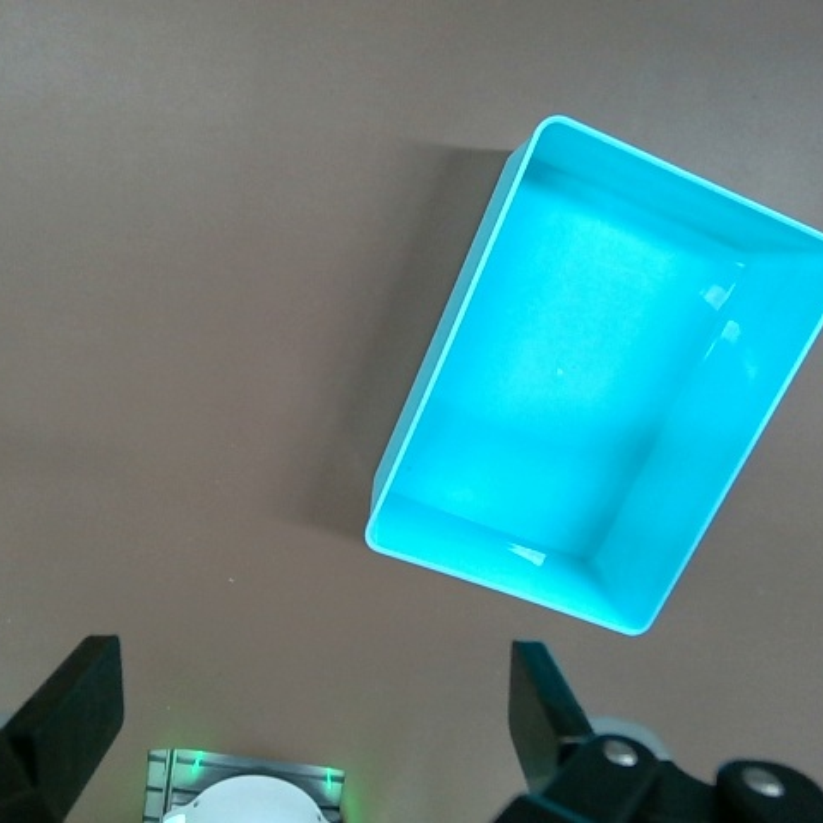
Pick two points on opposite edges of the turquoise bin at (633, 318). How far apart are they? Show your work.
Real span ≈ 31.5 cm
Edge pixels: (508, 592), (697, 177)
Span in pixels = √((697 - 508)² + (592 - 177)²) = 456 px
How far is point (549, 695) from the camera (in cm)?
12.3
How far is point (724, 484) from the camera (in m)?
0.451
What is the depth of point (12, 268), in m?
0.522
